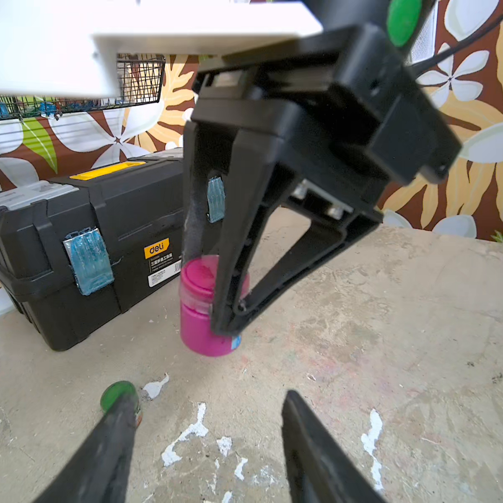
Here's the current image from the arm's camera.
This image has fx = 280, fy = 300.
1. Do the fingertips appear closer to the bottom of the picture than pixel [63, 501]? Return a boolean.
False.
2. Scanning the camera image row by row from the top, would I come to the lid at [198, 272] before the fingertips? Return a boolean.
True.
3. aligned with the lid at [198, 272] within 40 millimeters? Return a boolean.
True
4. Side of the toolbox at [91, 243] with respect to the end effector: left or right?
Easy: left.
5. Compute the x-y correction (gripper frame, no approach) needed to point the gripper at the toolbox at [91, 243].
Move 152 millimeters to the left and 68 millimeters down.
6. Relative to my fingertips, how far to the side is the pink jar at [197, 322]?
I'd say 7 millimeters to the left.
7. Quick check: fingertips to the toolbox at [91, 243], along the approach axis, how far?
The toolbox at [91, 243] is 258 millimeters ahead.
